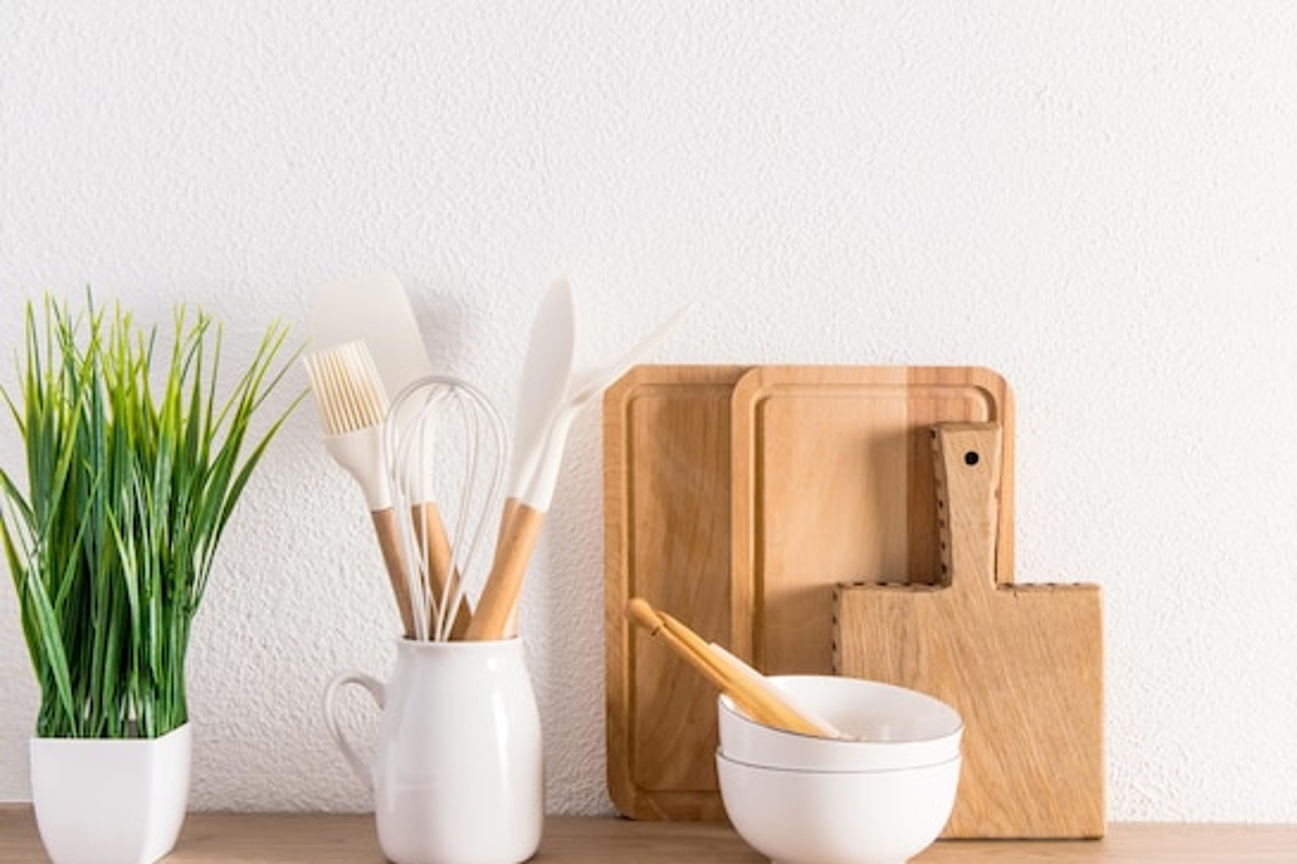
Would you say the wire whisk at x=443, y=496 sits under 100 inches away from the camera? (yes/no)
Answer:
Yes.
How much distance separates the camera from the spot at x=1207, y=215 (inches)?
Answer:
54.6 inches.
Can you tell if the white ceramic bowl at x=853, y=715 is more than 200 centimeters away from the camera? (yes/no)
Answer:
No.
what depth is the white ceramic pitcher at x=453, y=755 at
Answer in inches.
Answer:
49.9 inches.
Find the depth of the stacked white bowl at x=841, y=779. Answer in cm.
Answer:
122.6 centimeters.
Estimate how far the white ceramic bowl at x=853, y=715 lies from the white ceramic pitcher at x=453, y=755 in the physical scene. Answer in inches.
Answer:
9.6 inches.
